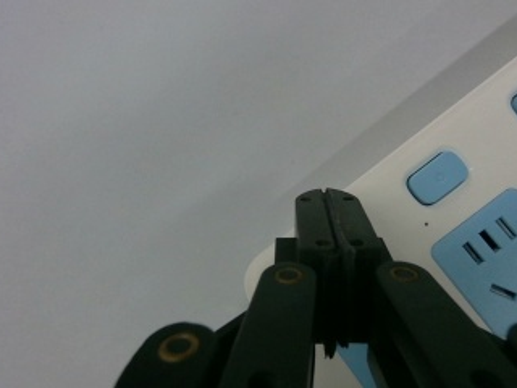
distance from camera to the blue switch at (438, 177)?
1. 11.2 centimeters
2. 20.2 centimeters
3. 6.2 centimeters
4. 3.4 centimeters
1
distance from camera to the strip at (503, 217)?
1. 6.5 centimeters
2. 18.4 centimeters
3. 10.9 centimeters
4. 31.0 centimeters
3
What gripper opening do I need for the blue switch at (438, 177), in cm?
1.1 centimeters
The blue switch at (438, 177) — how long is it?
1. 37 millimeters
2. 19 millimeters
2
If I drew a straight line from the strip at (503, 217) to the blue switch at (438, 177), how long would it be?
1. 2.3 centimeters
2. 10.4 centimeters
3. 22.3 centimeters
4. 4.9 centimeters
1
